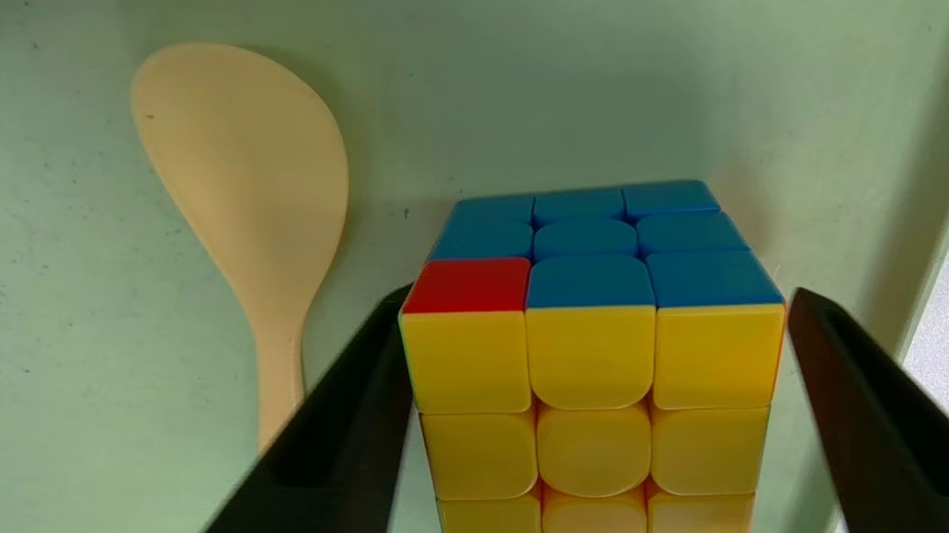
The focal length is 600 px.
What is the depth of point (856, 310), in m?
0.144
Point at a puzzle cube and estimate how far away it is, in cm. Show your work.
Location: (593, 311)
Edge pixels: (412, 377), (775, 370)
Apparent size = sqrt((775 - 412)^2 + (377 - 370)^2) = 363 px
True size: about 5.0 cm
Depth = focal length * true size / apparent size = 600 * 5.0 / 363 = 8.3 cm
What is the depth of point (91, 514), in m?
0.187
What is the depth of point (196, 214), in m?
0.129
